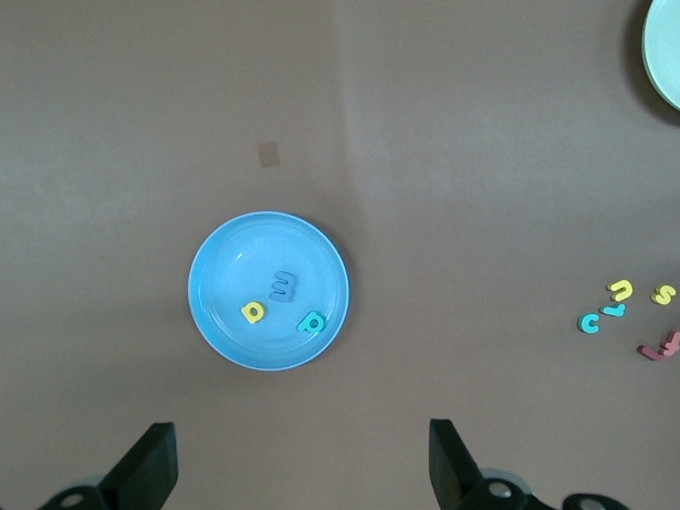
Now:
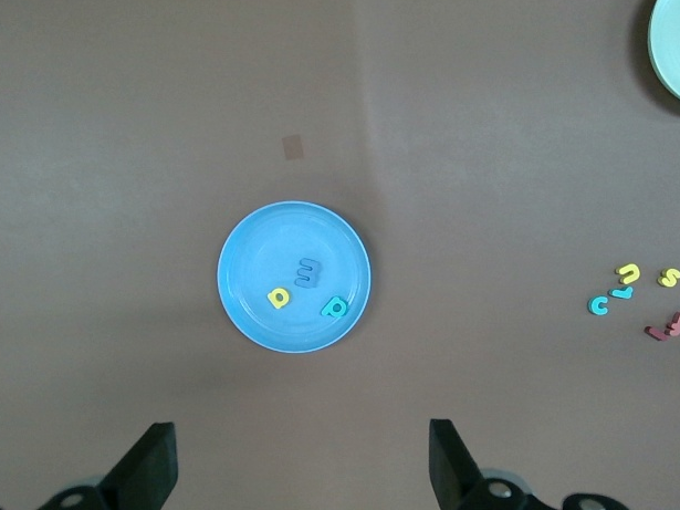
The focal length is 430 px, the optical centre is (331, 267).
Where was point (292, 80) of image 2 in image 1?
[268, 84]
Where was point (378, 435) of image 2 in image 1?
[357, 456]
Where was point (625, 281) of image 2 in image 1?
[617, 298]
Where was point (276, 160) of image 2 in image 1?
[251, 168]
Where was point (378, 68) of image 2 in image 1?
[359, 72]
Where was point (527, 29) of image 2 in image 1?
[516, 32]
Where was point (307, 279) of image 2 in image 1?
[283, 293]
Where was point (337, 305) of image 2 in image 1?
[314, 321]
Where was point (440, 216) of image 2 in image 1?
[423, 228]
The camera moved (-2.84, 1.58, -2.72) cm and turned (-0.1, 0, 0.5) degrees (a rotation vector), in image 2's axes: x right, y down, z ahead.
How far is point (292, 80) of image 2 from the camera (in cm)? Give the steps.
Same point in image 1: (268, 84)
Lens distortion: small
With the camera's turn undone = (268, 84) rotated by (0.1, 0, -0.5) degrees = (266, 84)
Disparity in x = 266 - 292 = -26 px
Pixels from centre = 266 - 331 = -65 px
Depth = (focal length × move right - pixels from centre × move ahead) / disparity = (430 × (-2.84) - (-65) × (-2.72)) / (-26) = (-1221.2 - 176.8) / (-26) = -1398 / (-26) = 53.8 cm
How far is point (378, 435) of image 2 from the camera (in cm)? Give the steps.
Same point in image 1: (357, 456)
Lens distortion: small
With the camera's turn undone = (357, 456) rotated by (0.1, 0, -0.5) degrees = (359, 455)
Disparity in y = 455 - 435 = 20 px
Pixels from centre = 455 - 267 = 188 px
Depth = (focal length × move down - pixels from centre × move ahead) / disparity = (430 × 1.58 - 188 × (-2.72)) / 20 = (679.4 - (-511.36)) / 20 = 1190.76 / 20 = 59.5 cm
